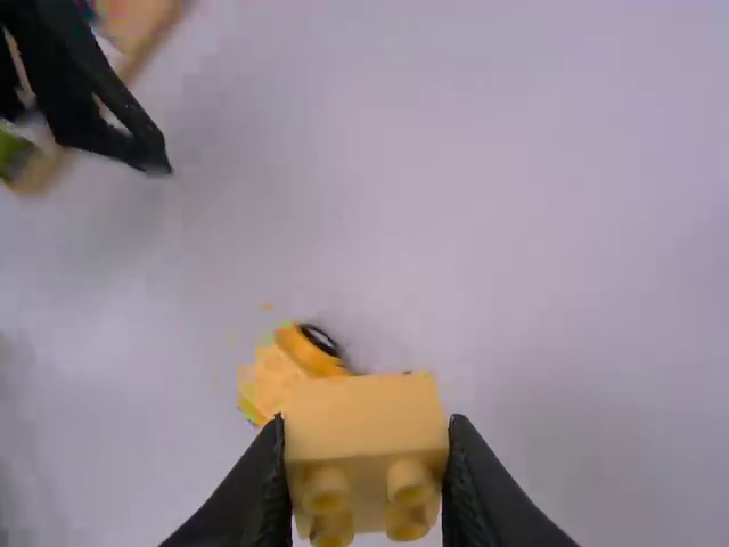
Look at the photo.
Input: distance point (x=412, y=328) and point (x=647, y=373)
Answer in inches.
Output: 4.5 in.
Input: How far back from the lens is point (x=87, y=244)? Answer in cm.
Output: 38.2 cm.
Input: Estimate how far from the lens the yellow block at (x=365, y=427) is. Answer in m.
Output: 0.082 m.
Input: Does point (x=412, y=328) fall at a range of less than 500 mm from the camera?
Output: Yes.
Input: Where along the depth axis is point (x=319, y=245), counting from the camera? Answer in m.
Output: 0.289 m.
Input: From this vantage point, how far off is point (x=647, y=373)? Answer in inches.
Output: 8.0 in.
